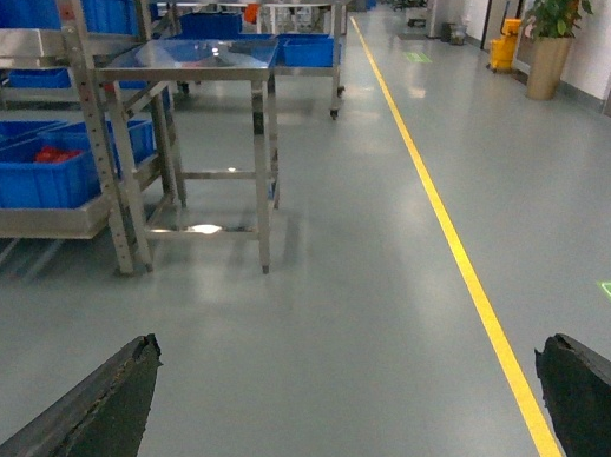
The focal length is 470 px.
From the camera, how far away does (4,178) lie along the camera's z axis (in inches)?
60.48

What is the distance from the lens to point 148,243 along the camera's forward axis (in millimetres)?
1845

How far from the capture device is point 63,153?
6.249ft

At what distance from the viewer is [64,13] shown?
136.6 centimetres

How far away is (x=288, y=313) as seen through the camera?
166.9 centimetres

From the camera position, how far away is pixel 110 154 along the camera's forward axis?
161.1 cm

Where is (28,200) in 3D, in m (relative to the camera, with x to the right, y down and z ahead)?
(-0.917, -0.092, 1.564)

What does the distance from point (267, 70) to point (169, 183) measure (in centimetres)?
102.8

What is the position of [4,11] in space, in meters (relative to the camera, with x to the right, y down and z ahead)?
(-1.186, -0.857, 1.876)

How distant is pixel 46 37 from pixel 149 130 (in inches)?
39.94

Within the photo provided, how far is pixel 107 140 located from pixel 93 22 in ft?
1.57

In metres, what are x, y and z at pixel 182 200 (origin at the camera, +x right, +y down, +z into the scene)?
(-0.619, -0.138, 2.385)

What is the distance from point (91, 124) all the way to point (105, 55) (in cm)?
26.6

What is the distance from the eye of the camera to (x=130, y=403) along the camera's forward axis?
84mm

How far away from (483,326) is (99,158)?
4.648ft

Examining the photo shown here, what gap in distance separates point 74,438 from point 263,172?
161.7 cm

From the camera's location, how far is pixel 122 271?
183.7 centimetres

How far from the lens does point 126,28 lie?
1982 millimetres
